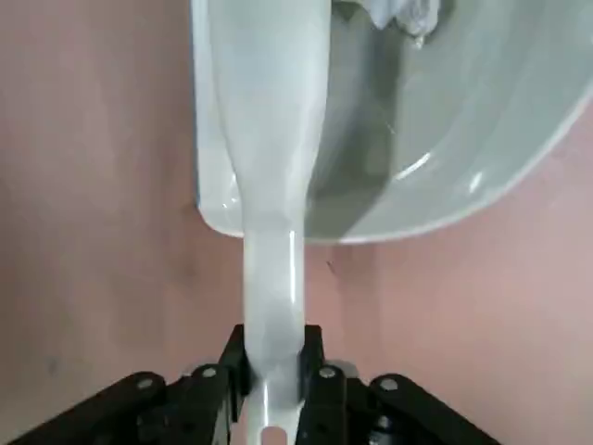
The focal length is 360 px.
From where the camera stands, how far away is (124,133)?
0.192 m

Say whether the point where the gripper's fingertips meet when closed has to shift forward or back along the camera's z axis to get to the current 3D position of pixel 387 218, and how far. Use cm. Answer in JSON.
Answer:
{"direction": "forward", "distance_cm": 2.9}

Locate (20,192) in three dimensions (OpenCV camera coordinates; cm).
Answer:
(-15.5, -2.0, 19.9)

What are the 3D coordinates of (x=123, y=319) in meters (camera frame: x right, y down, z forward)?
(-0.112, 0.059, 0.230)

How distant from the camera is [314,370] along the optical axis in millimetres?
112

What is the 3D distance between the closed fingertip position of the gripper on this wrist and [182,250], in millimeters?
94

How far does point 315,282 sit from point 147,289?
10.6cm

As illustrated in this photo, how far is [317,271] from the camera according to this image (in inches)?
9.18

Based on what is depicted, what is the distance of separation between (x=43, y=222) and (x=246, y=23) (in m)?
0.176

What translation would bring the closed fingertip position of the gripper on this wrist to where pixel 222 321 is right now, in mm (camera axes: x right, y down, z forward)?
(-41, 11, 79)

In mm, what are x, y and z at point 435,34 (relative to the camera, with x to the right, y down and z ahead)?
(62, -87, 161)

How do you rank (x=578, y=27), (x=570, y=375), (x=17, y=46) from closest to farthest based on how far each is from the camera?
1. (x=578, y=27)
2. (x=17, y=46)
3. (x=570, y=375)

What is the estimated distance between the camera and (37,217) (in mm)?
204

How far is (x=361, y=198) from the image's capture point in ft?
0.602

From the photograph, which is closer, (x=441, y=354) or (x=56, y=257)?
(x=56, y=257)

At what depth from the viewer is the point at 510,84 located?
0.161m

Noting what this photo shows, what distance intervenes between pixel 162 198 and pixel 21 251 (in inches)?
3.59

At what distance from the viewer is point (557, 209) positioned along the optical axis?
227mm

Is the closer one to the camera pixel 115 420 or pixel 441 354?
pixel 115 420

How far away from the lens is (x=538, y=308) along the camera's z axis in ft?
0.829

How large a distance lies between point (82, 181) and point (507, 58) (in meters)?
0.224

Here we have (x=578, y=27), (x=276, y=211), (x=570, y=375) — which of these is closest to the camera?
(x=276, y=211)

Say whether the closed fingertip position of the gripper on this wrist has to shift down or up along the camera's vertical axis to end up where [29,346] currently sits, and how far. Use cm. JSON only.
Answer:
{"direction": "down", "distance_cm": 2.7}

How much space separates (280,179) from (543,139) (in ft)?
0.411

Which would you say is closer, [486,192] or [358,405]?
[358,405]

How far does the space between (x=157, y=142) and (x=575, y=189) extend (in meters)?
0.254

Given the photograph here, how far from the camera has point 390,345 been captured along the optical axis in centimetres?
25.7
